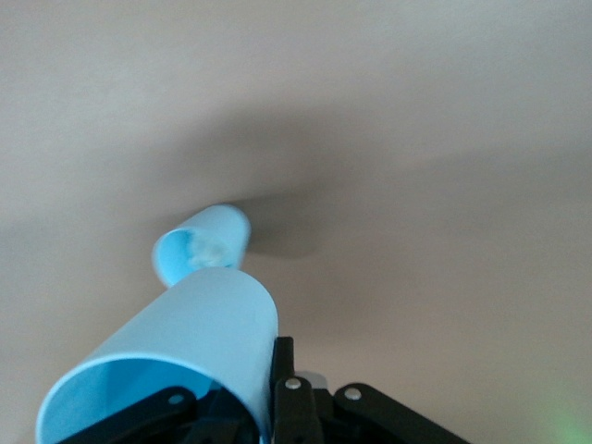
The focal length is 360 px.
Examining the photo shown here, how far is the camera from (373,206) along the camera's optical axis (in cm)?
36.5

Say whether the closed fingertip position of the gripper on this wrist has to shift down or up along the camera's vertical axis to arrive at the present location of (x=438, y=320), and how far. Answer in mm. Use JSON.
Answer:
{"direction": "down", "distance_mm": 52}

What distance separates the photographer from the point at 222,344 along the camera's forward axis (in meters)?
0.12

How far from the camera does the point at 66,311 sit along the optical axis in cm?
47.9

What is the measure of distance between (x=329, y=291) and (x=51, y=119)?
0.35 m

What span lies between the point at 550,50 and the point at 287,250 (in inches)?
11.74

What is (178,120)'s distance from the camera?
1.165 ft

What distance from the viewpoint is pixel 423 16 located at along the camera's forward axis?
11.43 inches

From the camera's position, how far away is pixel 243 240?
0.37 metres

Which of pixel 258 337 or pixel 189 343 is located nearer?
pixel 189 343

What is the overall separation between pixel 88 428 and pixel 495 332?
42.5cm

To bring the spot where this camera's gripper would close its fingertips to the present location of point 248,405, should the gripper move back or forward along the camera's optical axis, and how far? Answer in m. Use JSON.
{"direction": "back", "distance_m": 0.057}

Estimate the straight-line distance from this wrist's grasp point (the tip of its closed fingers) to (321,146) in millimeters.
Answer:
229

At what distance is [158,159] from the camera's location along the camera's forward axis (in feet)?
1.23

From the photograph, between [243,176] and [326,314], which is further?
[326,314]

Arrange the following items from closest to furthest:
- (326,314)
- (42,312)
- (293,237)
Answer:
(293,237) < (326,314) < (42,312)

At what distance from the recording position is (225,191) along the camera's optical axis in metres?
0.38

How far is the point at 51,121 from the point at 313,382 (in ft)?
1.43

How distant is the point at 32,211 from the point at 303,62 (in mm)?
358

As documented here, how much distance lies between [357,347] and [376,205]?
190 millimetres

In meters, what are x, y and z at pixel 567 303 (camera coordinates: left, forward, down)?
(-0.287, 0.378, 0.086)

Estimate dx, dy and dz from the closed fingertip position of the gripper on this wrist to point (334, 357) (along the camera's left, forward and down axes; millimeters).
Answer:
(-57, 293, 112)

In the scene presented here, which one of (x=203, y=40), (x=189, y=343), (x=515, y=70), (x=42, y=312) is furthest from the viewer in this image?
(x=42, y=312)

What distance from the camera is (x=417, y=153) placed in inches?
13.23

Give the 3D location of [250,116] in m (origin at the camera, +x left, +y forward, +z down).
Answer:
(0.046, 0.344, -0.103)

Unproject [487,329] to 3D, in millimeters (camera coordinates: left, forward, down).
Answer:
(-217, 406, 122)

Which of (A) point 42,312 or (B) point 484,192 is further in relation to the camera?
(A) point 42,312
